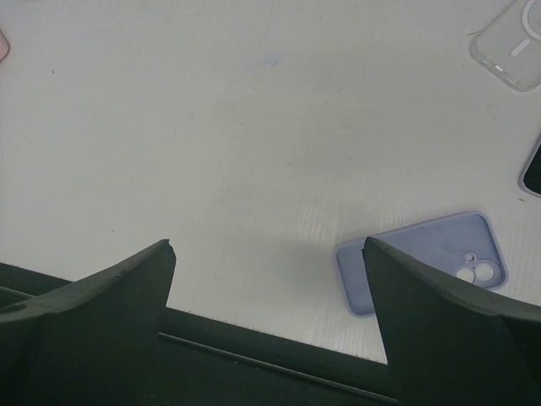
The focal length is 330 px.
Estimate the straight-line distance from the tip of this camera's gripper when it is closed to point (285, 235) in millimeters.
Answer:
210

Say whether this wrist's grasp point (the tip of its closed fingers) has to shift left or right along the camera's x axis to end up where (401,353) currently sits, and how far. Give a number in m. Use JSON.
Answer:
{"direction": "right", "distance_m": 0.044}

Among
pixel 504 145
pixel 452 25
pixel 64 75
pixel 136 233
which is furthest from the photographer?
pixel 64 75

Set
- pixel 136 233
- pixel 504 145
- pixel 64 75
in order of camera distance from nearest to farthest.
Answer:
pixel 504 145 < pixel 136 233 < pixel 64 75

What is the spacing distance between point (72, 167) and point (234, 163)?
22.6 cm

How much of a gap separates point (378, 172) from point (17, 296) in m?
0.479

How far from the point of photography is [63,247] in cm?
42.2

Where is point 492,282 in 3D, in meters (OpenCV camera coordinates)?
(0.209, 0.070, 0.308)

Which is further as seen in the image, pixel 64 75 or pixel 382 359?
pixel 64 75

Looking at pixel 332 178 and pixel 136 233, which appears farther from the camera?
pixel 136 233

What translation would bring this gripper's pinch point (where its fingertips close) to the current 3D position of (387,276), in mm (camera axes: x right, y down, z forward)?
(43, 7, -30)

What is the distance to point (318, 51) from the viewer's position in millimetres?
370

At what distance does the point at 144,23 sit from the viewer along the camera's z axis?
0.426 m

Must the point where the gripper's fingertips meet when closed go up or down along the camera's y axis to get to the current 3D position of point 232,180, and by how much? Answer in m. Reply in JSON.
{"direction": "up", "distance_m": 0.048}

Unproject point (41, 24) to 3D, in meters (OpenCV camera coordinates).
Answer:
(-0.327, -0.260, 0.466)

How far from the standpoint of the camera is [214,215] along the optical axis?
0.379 metres

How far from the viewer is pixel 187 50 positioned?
0.408m

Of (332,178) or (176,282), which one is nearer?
(332,178)

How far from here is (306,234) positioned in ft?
1.160

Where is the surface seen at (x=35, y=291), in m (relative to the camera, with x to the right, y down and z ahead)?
(-0.308, 0.110, 0.427)

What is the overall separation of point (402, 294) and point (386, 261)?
0.053 feet

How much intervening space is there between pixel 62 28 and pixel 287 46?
32.7 centimetres

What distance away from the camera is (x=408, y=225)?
331 mm

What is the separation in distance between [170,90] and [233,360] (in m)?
0.327

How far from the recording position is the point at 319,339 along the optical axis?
0.340m

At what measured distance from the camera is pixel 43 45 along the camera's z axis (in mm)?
462

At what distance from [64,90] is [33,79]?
0.059 meters
